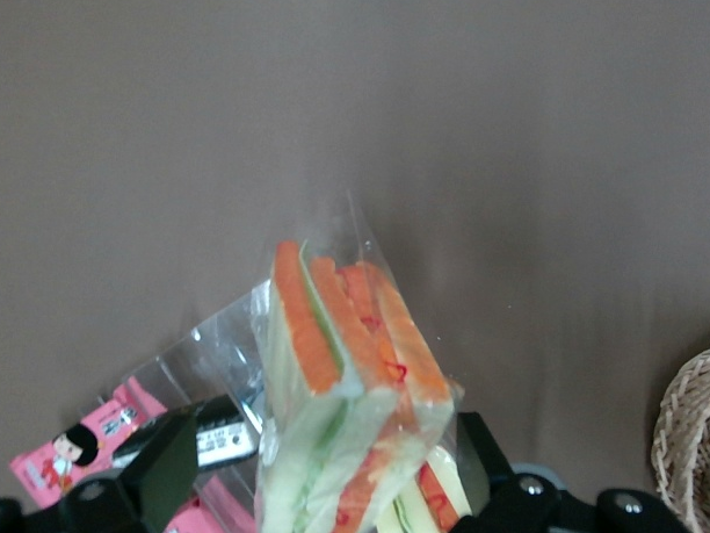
<question>the camera and the spot at column 28, row 37 more than 80 centimetres apart?
[a] No [b] Yes</question>
<answer>a</answer>
<question>Determine the additional camera distance of the spot at column 270, row 254 over the sandwich at column 342, row 380.
[a] 25 centimetres [b] 54 centimetres</question>
<answer>a</answer>
<question>distance from camera to the spot at column 596, row 448?
[a] 37 centimetres [b] 8 centimetres [c] 17 centimetres [d] 4 centimetres</question>
<answer>a</answer>
<question>Compute the depth of the spot at column 231, row 174 in camera coordinates.
[a] 37 centimetres [b] 74 centimetres</question>
<answer>a</answer>
<question>Tell me the distance between the spot at column 702, row 496 and the sandwich at column 342, row 380.
[a] 20 centimetres [b] 37 centimetres [c] 11 centimetres</question>
<answer>b</answer>
<question>Determine whether the spot at column 478, row 81 is located at a distance greater than 21 centimetres from the camera.
[a] No [b] Yes</question>
<answer>b</answer>
<question>Estimate how far from the lens the spot at column 702, row 496 is.
[a] 20 centimetres [b] 12 centimetres [c] 34 centimetres</question>
<answer>c</answer>
